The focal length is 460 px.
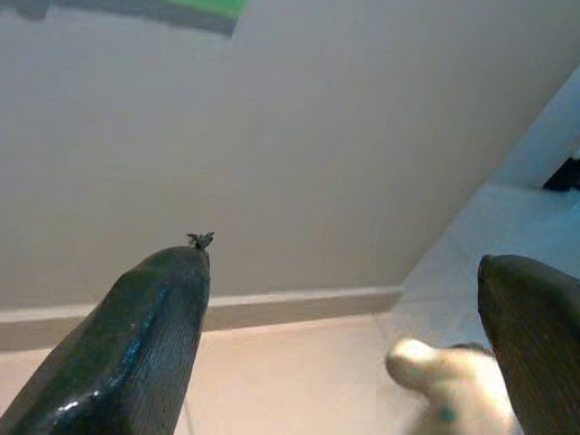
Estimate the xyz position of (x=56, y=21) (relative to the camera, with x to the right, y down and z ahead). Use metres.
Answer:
(-0.236, -0.198, 0.475)

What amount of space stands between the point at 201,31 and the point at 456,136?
1.728 ft

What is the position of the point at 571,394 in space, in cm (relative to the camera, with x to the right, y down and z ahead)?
(4.1, 2.6, 6.5)

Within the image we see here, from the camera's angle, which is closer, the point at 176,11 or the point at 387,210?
the point at 176,11

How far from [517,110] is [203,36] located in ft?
2.085

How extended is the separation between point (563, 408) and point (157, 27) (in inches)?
21.29

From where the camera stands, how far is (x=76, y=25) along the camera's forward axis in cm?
48.4

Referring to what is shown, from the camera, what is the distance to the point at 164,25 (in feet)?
1.693

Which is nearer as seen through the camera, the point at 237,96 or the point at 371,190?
the point at 237,96

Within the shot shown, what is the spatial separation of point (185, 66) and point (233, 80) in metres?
0.066

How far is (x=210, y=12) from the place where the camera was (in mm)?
524

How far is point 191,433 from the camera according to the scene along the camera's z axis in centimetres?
82.7

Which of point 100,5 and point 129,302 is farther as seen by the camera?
point 100,5

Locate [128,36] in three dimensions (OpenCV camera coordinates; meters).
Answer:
(-0.176, -0.198, 0.511)

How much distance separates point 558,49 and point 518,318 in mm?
912

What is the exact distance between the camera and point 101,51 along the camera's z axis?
1.680 ft

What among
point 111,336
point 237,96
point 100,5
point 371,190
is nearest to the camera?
point 111,336

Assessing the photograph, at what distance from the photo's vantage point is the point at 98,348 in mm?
63

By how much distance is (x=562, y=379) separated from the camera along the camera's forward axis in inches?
2.65

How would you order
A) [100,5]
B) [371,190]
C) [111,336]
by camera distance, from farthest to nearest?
1. [371,190]
2. [100,5]
3. [111,336]

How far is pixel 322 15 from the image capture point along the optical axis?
581 mm

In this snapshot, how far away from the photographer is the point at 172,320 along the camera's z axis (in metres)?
0.075

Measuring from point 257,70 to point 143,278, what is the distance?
1.844ft
